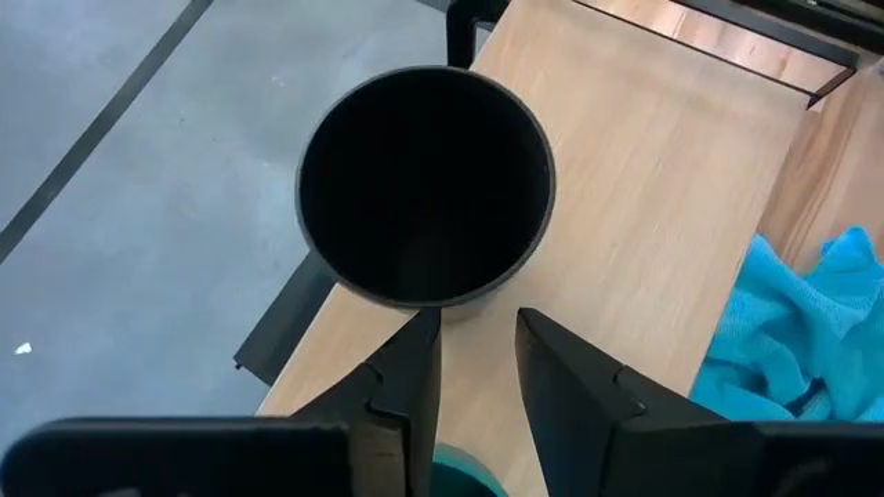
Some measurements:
The blue cloth at (793, 365) is to the right of the end effector, true? Reply YES or NO.
YES.
Along the direction of approach, how far does the blue cloth at (793, 365) lie ahead of the tips? Answer in centimeters. Just the number.
19.9
